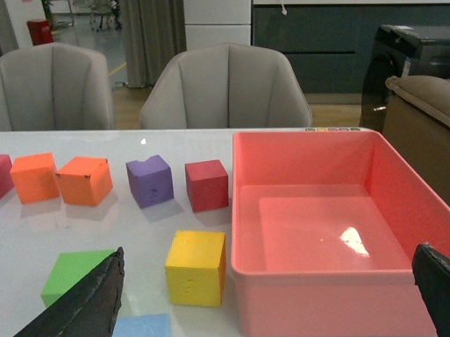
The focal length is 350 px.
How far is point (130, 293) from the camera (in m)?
0.426
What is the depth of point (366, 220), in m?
0.537
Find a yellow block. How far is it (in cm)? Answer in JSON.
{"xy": [195, 265], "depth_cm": 37.4}
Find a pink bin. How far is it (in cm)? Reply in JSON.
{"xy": [333, 213], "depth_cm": 55.5}
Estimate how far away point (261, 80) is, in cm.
102.1
